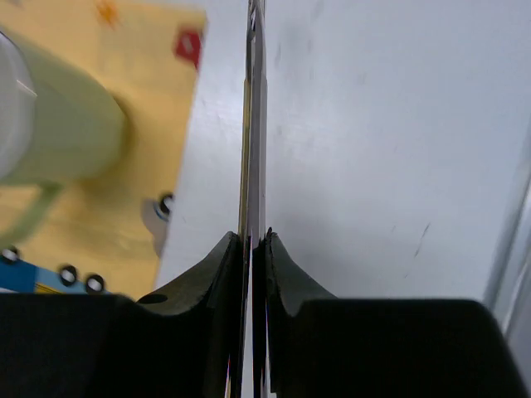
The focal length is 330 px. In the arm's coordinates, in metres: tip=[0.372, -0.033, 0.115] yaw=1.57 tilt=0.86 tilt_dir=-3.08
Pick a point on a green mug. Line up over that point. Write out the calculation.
Green mug: at (61, 122)
Where the gripper would land: (266, 222)
Error right in the image ≈ -0.099 m
Error up in the image ≈ 0.057 m
Image right, in the arm's axes = (cos(yaw), sin(yaw)) = (cos(1.57), sin(1.57)) = (0.001, 1.000)
Image up, in the arm's axes = (-sin(yaw), cos(yaw)) = (-1.000, 0.001)
Move = error right × image right + error up × image up = -0.099 × (0.001, 1.000) + 0.057 × (-1.000, 0.001) = (-0.057, -0.099) m
New position = tip + move = (0.372, -0.033) + (-0.057, -0.099) = (0.315, -0.132) m
Length of the move = √((-0.057)² + (-0.099)²) = 0.114 m
Lined up before moving (within 0.02 m)? 0.114 ≥ 0.02, so no
